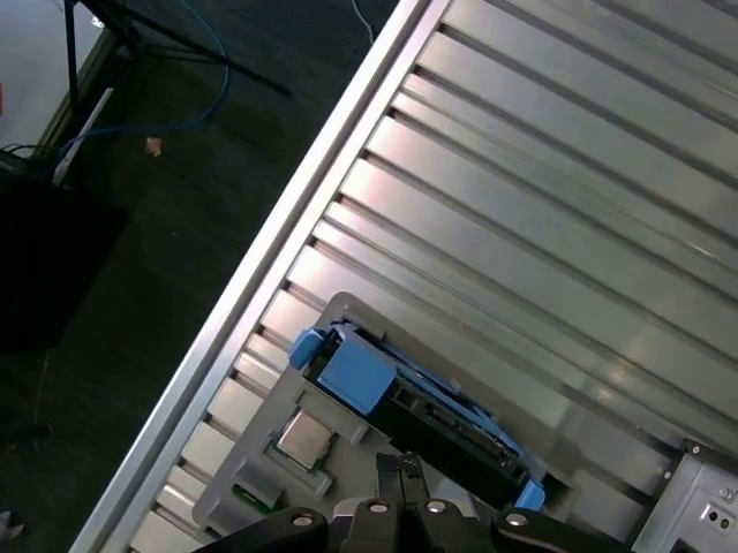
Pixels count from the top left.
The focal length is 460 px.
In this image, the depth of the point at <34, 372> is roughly 120.0 cm.
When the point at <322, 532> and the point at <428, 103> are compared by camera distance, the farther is the point at <428, 103>.
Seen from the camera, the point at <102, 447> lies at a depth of 118.0 cm.
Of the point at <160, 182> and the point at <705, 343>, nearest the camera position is the point at <705, 343>.
